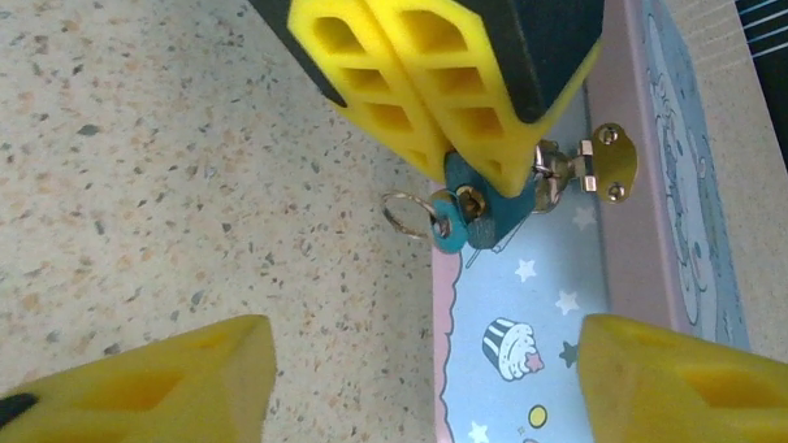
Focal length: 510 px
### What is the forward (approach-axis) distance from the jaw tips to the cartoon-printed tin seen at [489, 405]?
3.4cm along the approach axis.

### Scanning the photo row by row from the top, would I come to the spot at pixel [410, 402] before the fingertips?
No.

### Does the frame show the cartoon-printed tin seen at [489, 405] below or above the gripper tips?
In the frame, the cartoon-printed tin seen at [489, 405] is below the gripper tips.

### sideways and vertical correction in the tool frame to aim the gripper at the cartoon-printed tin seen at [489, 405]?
Go 2.0cm to the right and 6.3cm down.

